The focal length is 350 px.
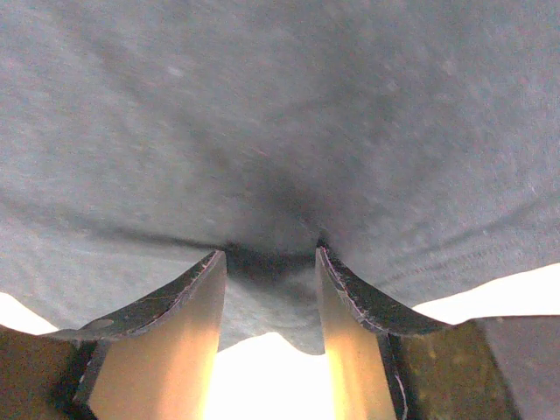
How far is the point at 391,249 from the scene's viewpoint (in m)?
0.147

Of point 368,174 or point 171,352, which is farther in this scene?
point 368,174

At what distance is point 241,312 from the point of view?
19.1cm

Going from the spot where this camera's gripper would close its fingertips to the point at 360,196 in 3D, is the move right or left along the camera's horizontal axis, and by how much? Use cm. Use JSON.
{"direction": "right", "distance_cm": 3.5}

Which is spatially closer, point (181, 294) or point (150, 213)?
point (181, 294)

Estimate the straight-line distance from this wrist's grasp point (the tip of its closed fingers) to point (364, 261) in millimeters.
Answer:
42

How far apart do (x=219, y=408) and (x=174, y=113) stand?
27.2 cm

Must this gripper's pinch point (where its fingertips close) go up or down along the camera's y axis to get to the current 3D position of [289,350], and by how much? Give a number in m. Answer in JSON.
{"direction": "down", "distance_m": 0.066}

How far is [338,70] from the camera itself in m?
0.101

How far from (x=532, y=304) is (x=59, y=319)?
0.269 metres

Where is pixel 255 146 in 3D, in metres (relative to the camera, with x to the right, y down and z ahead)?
(-0.009, -0.023, 0.121)

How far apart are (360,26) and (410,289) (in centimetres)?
11.8

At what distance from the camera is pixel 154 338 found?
0.224 feet

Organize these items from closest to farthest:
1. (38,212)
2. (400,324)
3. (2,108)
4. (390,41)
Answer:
(400,324) → (390,41) → (2,108) → (38,212)

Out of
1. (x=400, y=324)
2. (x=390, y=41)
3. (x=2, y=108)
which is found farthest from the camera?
(x=2, y=108)

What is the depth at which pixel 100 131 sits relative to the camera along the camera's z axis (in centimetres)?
12.4

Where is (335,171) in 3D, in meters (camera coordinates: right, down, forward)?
(0.019, -0.015, 0.124)

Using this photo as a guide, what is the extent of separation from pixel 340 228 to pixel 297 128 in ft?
0.157

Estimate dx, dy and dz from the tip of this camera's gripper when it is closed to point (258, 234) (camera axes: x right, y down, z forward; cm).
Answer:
(-0.5, -1.0, 0.1)

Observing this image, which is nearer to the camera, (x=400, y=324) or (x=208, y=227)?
(x=400, y=324)

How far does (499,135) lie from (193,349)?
0.113 meters

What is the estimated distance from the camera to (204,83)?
0.355ft

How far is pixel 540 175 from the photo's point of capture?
0.381 ft

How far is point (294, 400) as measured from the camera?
10.41 inches

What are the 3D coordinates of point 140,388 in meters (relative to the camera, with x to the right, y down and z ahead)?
(-0.026, 0.032, 0.063)

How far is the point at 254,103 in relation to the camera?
0.111 metres

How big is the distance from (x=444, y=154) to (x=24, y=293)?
23.6cm
